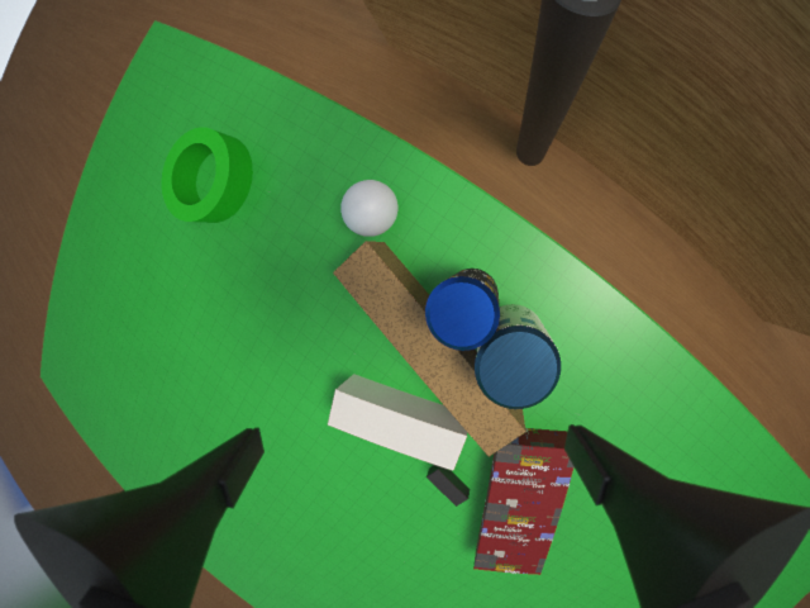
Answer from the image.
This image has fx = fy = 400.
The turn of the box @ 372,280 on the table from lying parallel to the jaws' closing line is 49°.
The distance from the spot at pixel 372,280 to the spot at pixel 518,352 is 14.8 cm.
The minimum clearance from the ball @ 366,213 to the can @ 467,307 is 7.8 cm.
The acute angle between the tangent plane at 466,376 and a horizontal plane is 0°.
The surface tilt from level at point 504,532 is 0°.
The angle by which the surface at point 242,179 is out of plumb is 0°.
